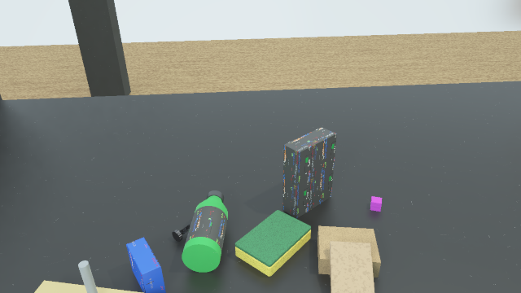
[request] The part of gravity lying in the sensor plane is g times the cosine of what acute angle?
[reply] 29°
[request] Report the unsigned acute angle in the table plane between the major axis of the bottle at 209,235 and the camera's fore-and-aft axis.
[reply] 3°
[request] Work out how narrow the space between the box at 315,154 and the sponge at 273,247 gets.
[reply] 1.0 inches
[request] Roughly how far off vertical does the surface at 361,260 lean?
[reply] 65°
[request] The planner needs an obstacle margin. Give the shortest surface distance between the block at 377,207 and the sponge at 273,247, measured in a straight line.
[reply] 5.2 inches
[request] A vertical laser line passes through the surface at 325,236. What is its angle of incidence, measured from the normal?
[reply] 0°
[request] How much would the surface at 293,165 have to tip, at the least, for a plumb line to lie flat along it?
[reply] 0°
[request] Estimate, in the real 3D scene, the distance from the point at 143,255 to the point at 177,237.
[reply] 3.7 inches
